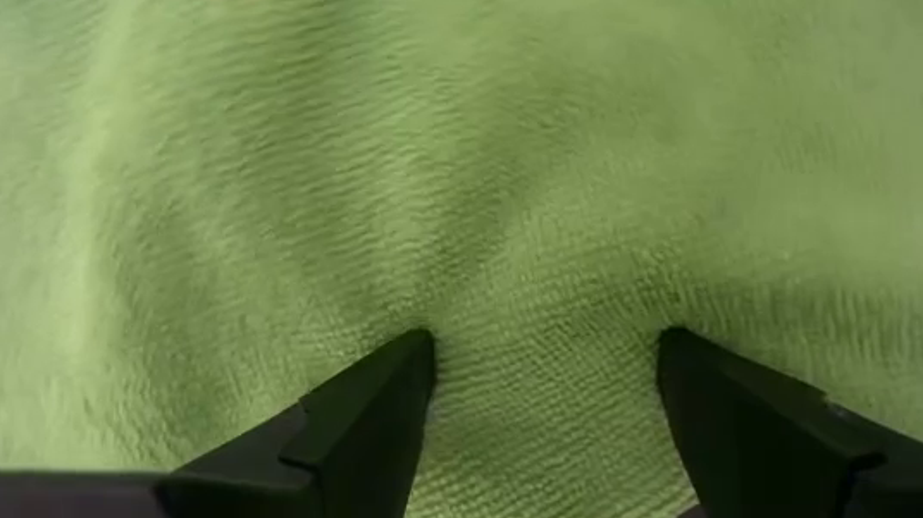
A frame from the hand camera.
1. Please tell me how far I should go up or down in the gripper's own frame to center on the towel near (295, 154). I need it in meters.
0.040m up
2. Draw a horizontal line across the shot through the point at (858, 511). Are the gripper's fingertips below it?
no
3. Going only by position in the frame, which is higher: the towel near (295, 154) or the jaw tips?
the towel near (295, 154)
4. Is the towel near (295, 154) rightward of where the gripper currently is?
no
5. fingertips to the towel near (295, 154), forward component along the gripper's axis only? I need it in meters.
~0.010m
